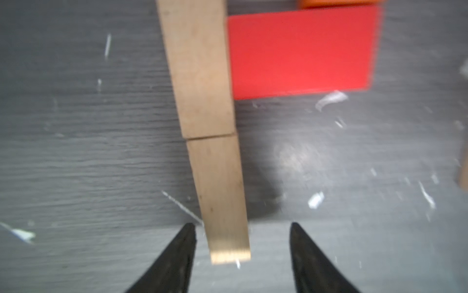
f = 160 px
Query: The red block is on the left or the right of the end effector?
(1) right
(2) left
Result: 1
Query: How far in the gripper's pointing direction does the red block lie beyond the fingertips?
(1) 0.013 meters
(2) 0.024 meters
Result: 1
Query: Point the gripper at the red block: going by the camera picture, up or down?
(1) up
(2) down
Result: 1
